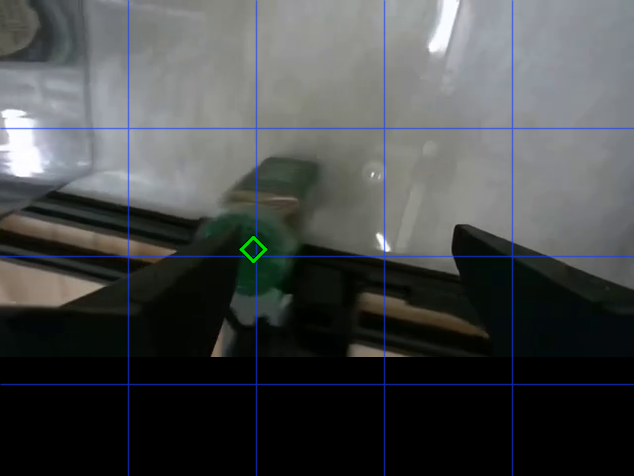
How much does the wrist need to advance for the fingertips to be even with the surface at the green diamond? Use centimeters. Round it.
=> 3 cm
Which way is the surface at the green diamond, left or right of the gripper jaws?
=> left
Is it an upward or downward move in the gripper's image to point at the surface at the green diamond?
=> down
